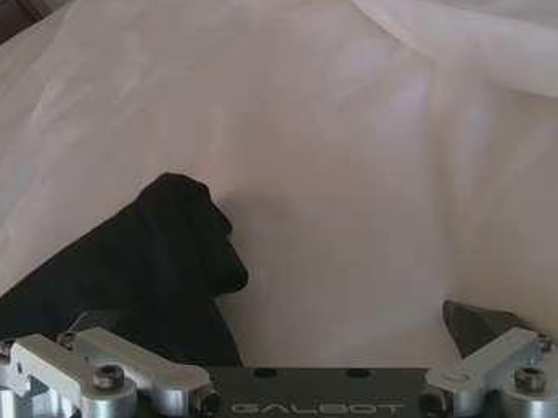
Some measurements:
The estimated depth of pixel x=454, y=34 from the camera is 23.7 cm.
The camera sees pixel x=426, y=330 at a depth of 18.9 cm.
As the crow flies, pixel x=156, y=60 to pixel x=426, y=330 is 41.6 cm.
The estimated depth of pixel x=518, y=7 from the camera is 21.3 cm.
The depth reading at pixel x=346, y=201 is 25.0 cm.
